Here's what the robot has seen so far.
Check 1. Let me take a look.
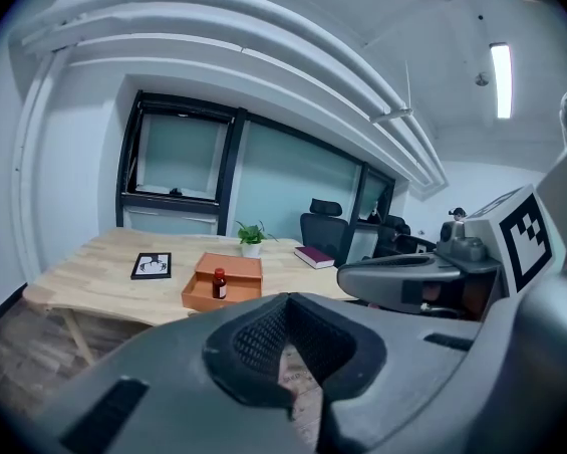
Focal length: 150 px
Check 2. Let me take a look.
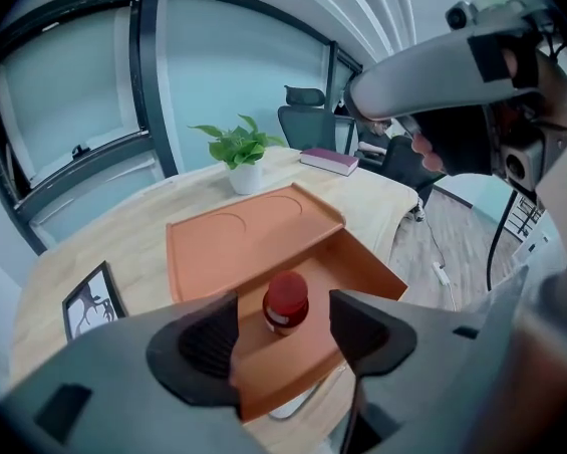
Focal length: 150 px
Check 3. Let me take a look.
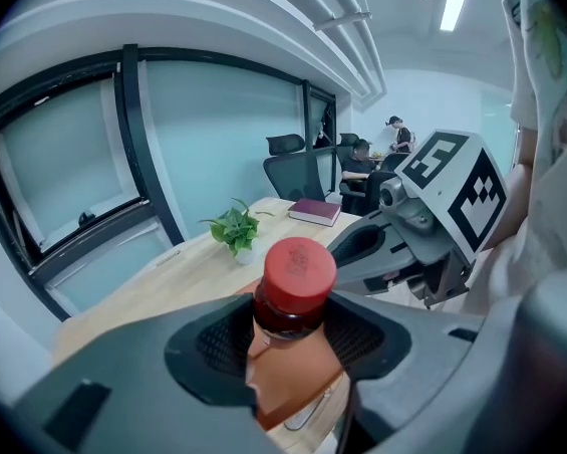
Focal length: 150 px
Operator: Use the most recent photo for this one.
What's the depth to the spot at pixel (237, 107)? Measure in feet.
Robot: The distance from the camera to the spot at pixel (237, 107) comes out to 3.1 feet.
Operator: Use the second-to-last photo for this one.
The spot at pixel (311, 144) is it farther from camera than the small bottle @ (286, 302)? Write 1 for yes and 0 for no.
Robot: 1
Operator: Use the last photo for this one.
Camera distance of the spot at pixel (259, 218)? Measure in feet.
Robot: The spot at pixel (259, 218) appears at a camera distance of 2.5 feet.
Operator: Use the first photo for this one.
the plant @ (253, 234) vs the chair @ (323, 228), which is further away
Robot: Looking at the plant @ (253, 234) and the chair @ (323, 228), the one further back is the chair.
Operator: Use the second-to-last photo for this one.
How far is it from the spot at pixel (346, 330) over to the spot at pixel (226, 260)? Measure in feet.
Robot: The spot at pixel (226, 260) lies at a distance from the spot at pixel (346, 330) of about 0.5 feet.
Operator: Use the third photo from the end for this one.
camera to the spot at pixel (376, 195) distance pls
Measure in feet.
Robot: The picture puts the spot at pixel (376, 195) at a depth of 7.9 feet.
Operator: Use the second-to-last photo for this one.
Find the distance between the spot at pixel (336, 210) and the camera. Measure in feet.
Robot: The distance between the lens and the spot at pixel (336, 210) is 0.8 feet.
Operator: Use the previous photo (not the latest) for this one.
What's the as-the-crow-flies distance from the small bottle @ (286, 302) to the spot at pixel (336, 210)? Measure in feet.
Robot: Straight-line distance, the small bottle @ (286, 302) to the spot at pixel (336, 210): 0.6 feet.
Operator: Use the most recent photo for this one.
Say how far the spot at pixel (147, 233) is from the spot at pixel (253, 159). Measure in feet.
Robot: The segment joining the spot at pixel (147, 233) and the spot at pixel (253, 159) has a length of 3.2 feet.
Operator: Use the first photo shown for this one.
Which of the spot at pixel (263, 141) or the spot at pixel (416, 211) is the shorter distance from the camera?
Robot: Checking the spot at pixel (263, 141) against the spot at pixel (416, 211), the one with less depth is the spot at pixel (263, 141).
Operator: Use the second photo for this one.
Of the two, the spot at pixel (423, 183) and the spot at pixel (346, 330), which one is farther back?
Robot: In terms of distance to the camera, between the spot at pixel (423, 183) and the spot at pixel (346, 330) the larger belongs to the spot at pixel (423, 183).
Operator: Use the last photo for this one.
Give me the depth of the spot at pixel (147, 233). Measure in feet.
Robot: The camera is separated from the spot at pixel (147, 233) by 2.4 feet.
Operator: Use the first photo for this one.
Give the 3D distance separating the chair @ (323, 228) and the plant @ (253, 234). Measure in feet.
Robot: The chair @ (323, 228) and the plant @ (253, 234) are 2.8 feet apart.
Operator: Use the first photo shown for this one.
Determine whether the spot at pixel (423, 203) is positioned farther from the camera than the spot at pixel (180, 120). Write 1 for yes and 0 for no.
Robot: 1
